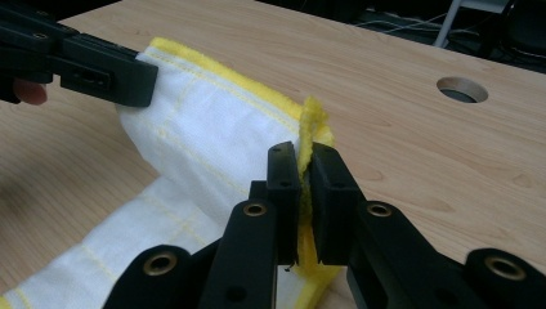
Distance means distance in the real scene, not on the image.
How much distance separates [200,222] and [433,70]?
0.31 meters

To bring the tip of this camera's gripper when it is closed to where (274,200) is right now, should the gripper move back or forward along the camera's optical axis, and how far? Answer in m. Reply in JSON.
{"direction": "back", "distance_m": 0.040}

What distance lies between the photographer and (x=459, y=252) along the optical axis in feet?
0.58

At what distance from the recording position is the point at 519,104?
0.28m

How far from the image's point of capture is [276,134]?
9.8cm

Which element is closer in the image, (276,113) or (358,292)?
(358,292)

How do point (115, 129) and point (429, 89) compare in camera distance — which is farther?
point (429, 89)

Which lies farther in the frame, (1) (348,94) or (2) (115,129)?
(1) (348,94)

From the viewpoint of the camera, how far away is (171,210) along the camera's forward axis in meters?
0.20

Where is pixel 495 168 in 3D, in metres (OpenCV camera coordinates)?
(0.178, 0.011, 0.222)

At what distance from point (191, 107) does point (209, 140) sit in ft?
0.07

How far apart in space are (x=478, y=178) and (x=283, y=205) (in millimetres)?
213

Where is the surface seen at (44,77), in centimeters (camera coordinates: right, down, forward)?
(-10.7, -3.6, 13.0)

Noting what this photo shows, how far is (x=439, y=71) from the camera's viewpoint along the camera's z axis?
1.064 ft

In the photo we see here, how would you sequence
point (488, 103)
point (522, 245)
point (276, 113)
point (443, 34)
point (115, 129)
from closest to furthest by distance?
point (276, 113) → point (522, 245) → point (115, 129) → point (488, 103) → point (443, 34)

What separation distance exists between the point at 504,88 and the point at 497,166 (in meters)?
0.13

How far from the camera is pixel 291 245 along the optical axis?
77 millimetres

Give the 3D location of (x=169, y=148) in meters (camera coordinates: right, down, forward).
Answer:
(-0.044, -0.002, 0.119)

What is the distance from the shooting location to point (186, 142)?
11.2cm

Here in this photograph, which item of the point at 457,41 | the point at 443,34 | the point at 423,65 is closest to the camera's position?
the point at 423,65

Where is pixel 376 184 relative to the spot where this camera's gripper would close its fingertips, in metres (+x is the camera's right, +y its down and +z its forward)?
(0.070, 0.017, 0.100)

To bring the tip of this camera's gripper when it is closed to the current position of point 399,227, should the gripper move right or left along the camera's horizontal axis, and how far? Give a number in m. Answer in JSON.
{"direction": "right", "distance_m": 0.020}

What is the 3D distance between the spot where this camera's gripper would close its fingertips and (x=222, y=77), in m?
0.05

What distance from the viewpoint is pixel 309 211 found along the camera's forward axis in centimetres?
9.0

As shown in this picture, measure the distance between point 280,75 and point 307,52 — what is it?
0.217ft

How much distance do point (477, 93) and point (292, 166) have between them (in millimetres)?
320

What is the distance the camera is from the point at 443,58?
1.130ft
